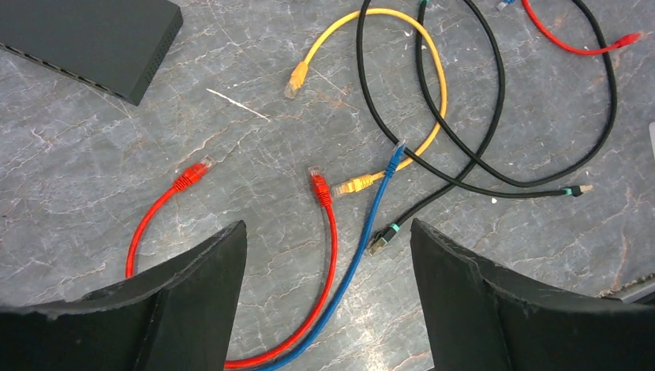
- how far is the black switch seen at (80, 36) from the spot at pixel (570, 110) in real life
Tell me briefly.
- Just about 566 mm.
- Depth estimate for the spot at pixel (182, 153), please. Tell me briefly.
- 326 mm from the camera.
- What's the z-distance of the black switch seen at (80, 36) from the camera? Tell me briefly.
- Roughly 297 mm.
